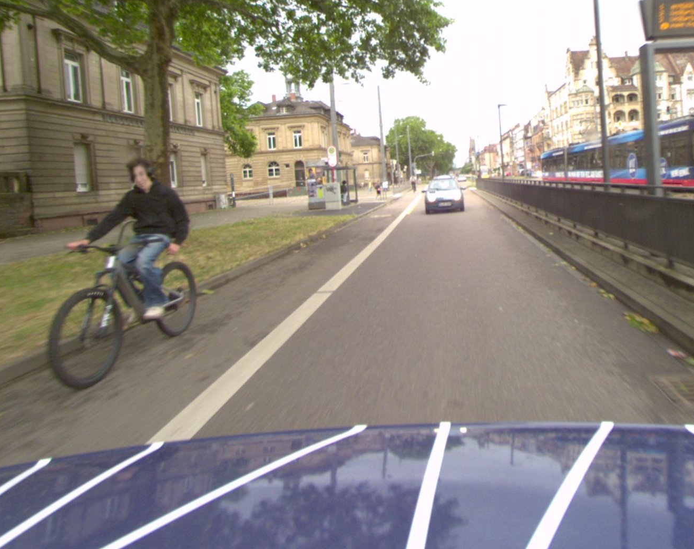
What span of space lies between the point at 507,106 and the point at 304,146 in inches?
1700

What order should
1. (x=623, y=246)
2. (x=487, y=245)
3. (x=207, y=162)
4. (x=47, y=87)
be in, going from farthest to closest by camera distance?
(x=207, y=162), (x=47, y=87), (x=487, y=245), (x=623, y=246)

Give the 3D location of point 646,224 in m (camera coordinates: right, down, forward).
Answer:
(3.76, -0.56, 5.40)

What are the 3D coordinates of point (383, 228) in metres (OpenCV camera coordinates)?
(1.34, -1.48, 16.03)

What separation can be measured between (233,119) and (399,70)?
2858cm

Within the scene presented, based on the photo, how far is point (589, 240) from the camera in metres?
8.26

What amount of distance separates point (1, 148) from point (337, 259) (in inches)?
651

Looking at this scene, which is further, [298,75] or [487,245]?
[298,75]

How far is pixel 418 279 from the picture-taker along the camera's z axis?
7871mm

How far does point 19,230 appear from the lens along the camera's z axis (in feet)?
66.4

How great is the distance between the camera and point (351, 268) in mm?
9431

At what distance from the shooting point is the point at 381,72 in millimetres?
15044

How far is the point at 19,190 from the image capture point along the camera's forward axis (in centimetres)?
2029

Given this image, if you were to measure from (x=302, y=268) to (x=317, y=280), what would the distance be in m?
1.42

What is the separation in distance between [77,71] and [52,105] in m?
2.90

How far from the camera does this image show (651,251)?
5.43 meters

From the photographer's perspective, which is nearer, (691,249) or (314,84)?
(691,249)

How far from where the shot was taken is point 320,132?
2392 inches

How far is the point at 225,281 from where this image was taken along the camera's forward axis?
864cm

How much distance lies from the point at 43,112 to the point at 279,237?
40.0ft

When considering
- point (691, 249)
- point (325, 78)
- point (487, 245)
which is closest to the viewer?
point (691, 249)

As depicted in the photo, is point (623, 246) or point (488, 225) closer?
point (623, 246)

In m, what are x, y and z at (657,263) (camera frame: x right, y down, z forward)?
(3.81, -0.06, 5.31)
